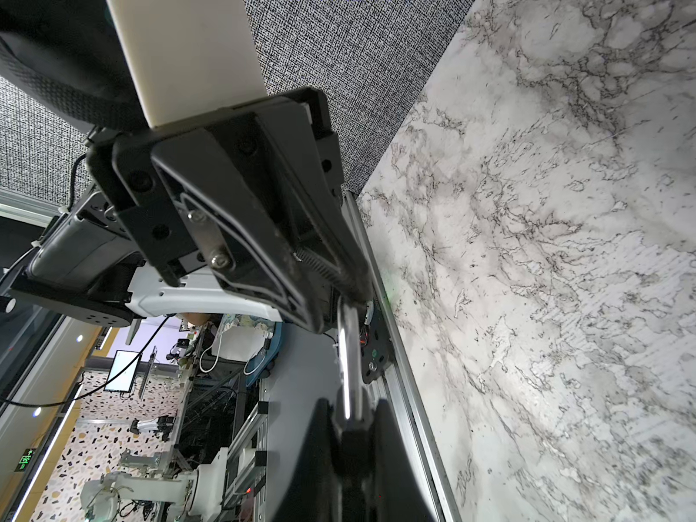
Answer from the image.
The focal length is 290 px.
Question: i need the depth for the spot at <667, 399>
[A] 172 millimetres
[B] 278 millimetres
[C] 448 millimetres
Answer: [A] 172 millimetres

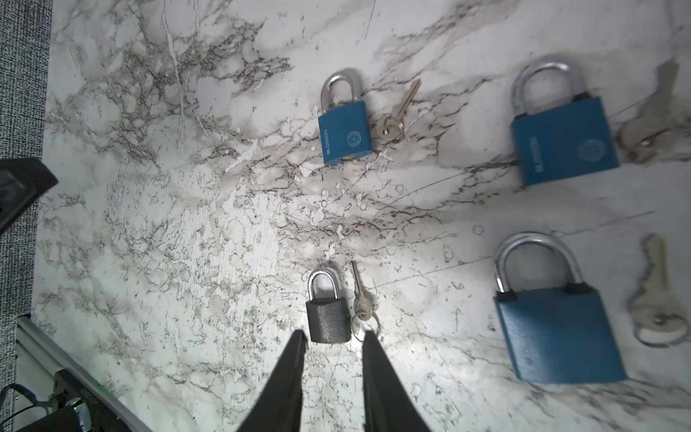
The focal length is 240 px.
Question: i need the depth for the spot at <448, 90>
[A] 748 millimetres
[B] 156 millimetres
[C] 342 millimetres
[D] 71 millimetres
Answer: [B] 156 millimetres

